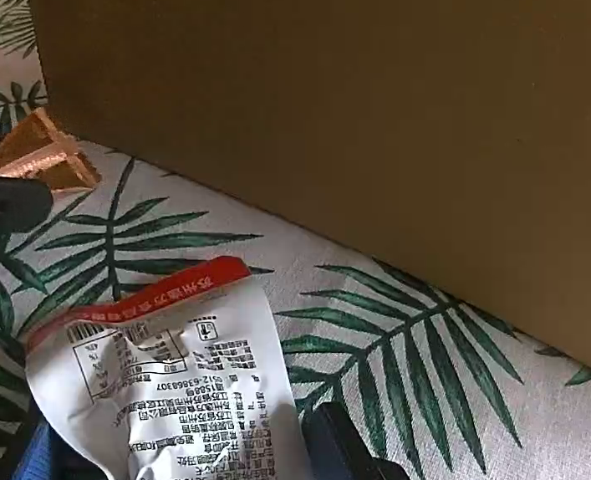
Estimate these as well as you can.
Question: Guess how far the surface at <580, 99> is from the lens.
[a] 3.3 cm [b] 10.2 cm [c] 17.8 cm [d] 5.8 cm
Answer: [b]

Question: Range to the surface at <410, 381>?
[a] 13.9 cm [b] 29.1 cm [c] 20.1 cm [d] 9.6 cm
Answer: [a]

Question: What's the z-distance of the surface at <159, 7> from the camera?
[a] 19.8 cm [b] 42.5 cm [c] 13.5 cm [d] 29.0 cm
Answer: [c]

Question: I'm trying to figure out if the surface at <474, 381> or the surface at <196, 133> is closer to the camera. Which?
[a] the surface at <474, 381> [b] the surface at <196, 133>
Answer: [a]

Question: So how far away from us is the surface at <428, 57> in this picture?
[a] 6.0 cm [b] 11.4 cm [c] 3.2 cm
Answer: [b]

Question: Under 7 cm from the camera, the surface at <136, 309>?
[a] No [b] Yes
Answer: [a]

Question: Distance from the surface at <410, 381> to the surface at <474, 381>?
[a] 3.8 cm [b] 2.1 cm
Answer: [b]

